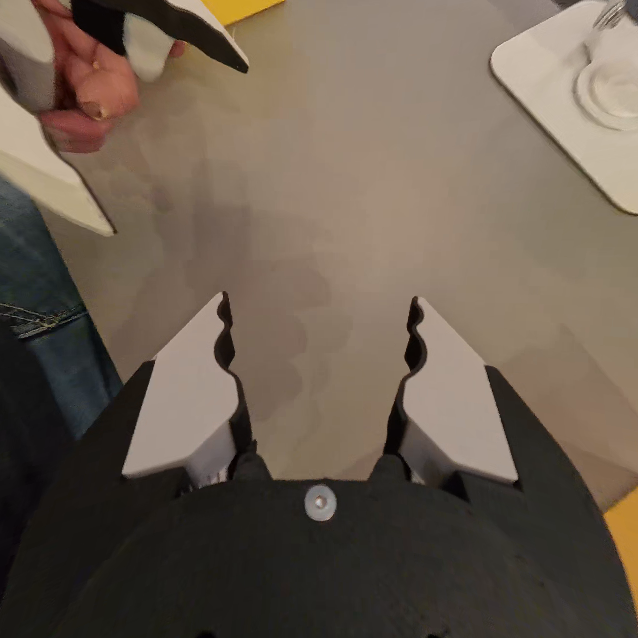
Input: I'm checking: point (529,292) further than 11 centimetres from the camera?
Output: Yes.
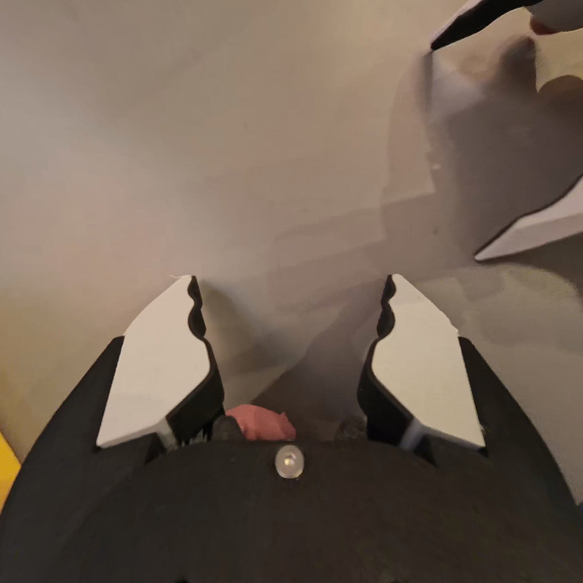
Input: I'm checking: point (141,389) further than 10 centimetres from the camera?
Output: No.
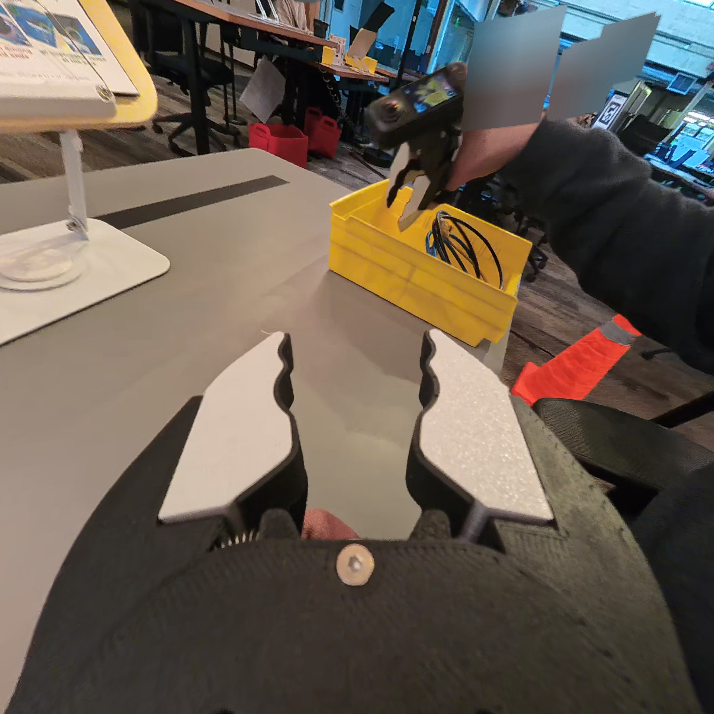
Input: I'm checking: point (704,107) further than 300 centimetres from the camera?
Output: Yes.
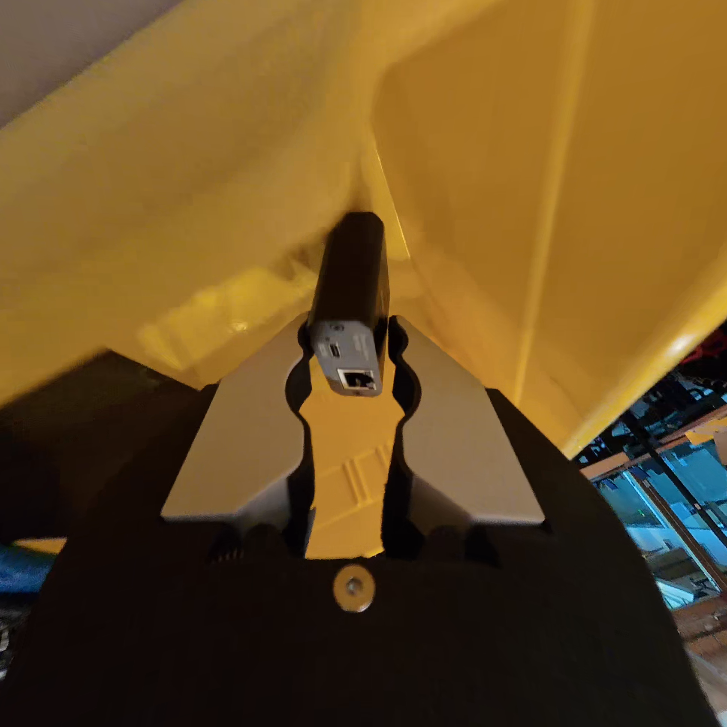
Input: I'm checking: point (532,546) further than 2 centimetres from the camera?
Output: Yes.
